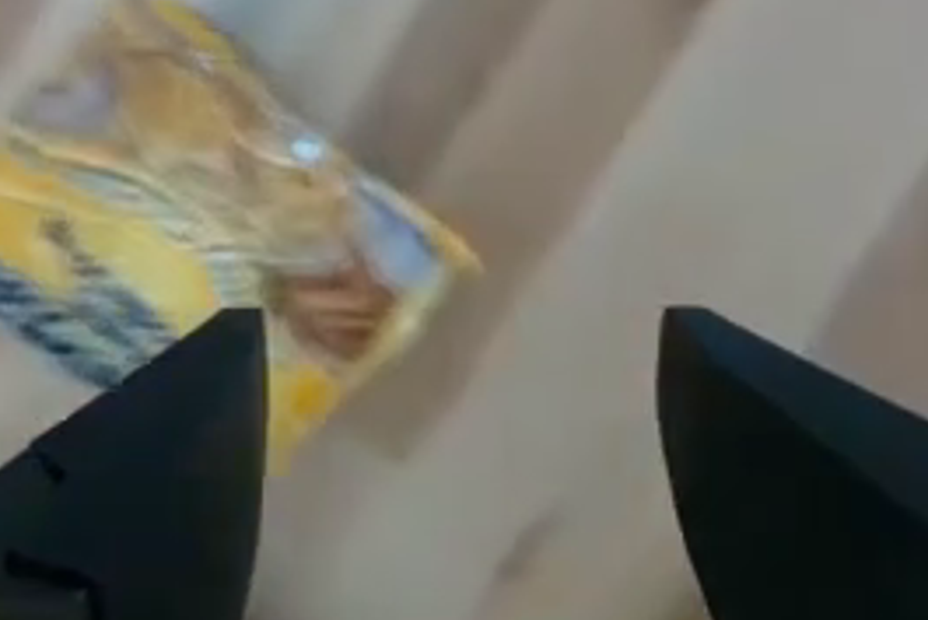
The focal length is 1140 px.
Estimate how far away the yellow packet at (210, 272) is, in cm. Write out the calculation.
Actual size ≈ 12.6 cm
Edge pixels: (19, 106), (349, 394)
Apparent size = √((349 − 19)² + (394 − 106)²) = 438 px
Depth = focal length × actual size / apparent size = 1140 × 12.6 / 438 = 32.8 cm
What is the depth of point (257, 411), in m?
0.10
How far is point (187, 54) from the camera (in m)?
0.32
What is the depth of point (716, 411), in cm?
9.2
